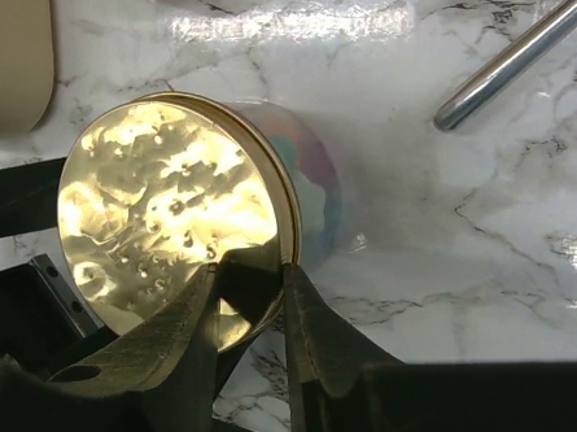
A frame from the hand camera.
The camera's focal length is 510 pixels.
**Question:** Which way should the end effector shift to line up with the lid at pixel (173, 216), left or right?
**Answer:** left

